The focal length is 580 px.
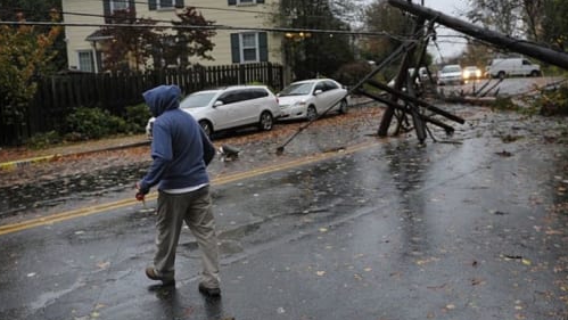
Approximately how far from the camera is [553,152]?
13.4 m

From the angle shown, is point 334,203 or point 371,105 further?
point 371,105

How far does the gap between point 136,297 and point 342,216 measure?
3.38 meters

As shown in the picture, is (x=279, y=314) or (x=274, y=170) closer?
(x=279, y=314)

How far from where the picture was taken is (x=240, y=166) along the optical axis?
12.6m

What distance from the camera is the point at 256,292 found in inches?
207

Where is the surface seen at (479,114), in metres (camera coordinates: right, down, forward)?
(8.14, -1.90, 24.15)

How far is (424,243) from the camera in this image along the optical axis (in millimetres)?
6577

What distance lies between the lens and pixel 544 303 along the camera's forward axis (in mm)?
4807

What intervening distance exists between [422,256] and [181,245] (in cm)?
274

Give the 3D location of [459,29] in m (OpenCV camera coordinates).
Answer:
(4.57, -3.42, 15.15)

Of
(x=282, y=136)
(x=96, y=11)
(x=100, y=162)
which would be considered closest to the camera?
(x=100, y=162)

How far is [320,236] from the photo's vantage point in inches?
274

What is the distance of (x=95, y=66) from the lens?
36.1 metres

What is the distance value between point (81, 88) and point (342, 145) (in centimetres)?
1067

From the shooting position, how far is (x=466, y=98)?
98.8 feet

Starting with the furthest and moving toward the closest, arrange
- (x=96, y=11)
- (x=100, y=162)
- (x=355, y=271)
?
(x=96, y=11) > (x=100, y=162) > (x=355, y=271)

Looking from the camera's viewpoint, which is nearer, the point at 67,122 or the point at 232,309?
the point at 232,309

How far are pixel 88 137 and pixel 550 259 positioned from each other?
17.1 m

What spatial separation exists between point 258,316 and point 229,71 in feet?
76.3

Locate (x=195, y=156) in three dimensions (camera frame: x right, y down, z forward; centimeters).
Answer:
(-81, -3, 533)

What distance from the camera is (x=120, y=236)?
7.26 meters

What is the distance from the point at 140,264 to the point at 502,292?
3.58m
